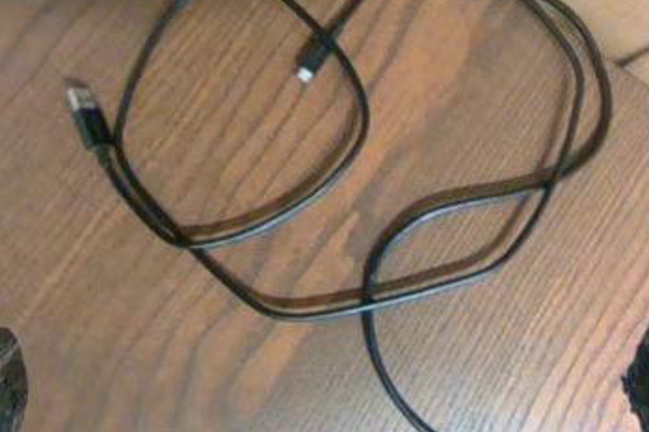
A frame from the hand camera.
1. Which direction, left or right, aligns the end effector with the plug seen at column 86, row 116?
Left.
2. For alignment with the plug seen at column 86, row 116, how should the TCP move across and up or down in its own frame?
0.122 meters to the left and 0.033 meters down.
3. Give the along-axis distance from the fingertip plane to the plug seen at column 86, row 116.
0.226 meters.
